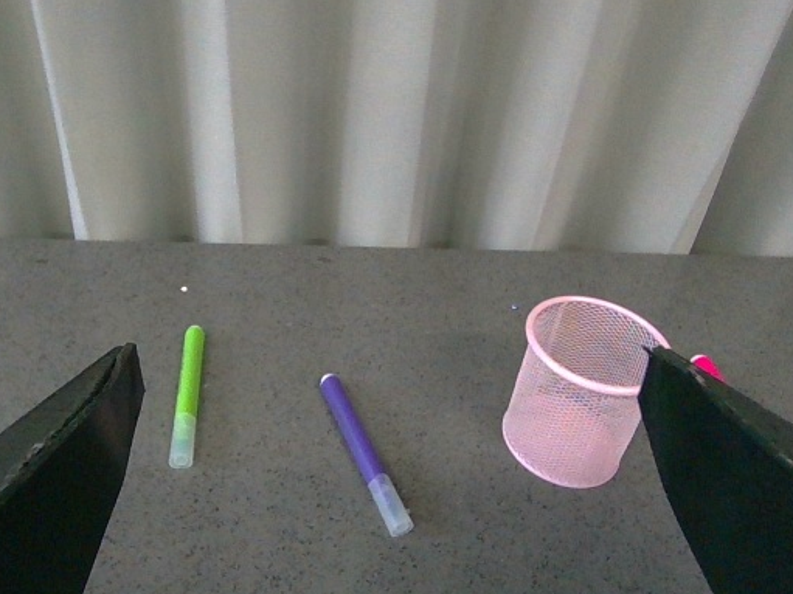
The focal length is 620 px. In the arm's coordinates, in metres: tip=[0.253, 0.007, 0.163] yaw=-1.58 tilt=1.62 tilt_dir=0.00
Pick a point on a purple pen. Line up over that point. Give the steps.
Purple pen: at (393, 511)
Spot straight below the gripper: below the picture
Error right in the picture: about 0.038 m
Error up in the picture: about 0.179 m
Picture right, in the arm's axes = (cos(yaw), sin(yaw)) = (cos(-1.58), sin(-1.58)) = (-0.009, -1.000)
Picture up, in the arm's axes = (-sin(yaw), cos(yaw)) = (1.000, -0.009)
Move = error right * picture right + error up * picture up = 0.038 * (-0.009, -1.000) + 0.179 * (1.000, -0.009) = (0.179, -0.040) m
Goal = tip + move = (0.253, 0.007) + (0.179, -0.040) = (0.432, -0.033) m
Length of the move = sqrt(0.179^2 + (-0.040)^2) = 0.183 m
Lined up before moving (within 0.02 m)? 0.183 >= 0.02, so no
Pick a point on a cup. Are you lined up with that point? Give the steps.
Cup: at (571, 417)
Spot straight below the gripper: below the picture
Error right in the picture: about 0.144 m
Error up in the picture: about 0.201 m
Picture right, in the arm's axes = (cos(yaw), sin(yaw)) = (cos(-1.58), sin(-1.58)) = (-0.009, -1.000)
Picture up, in the arm's axes = (-sin(yaw), cos(yaw)) = (1.000, -0.009)
Move = error right * picture right + error up * picture up = 0.144 * (-0.009, -1.000) + 0.201 * (1.000, -0.009) = (0.200, -0.146) m
Goal = tip + move = (0.253, 0.007) + (0.200, -0.146) = (0.453, -0.139) m
Length of the move = sqrt(0.200^2 + (-0.146)^2) = 0.248 m
Lined up (within 0.02 m)? 0.248 >= 0.02, so no
